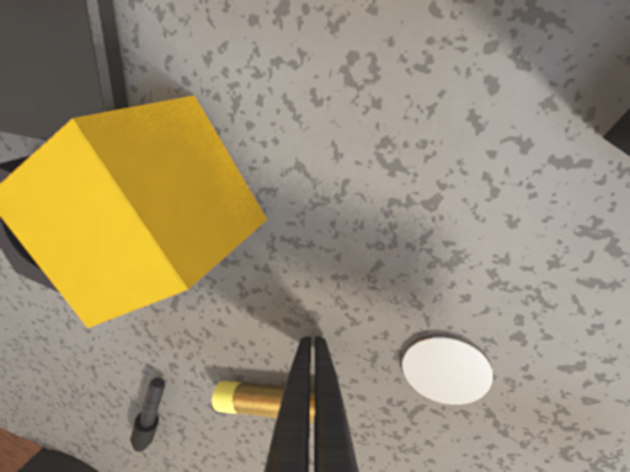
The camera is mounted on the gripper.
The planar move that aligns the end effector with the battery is 0.8 inches to the left and 1.0 inches down.
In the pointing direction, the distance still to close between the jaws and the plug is 0.5 inches.
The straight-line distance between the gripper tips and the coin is 1.6 inches.
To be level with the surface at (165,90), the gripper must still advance 0.8 inches.
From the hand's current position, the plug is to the left.
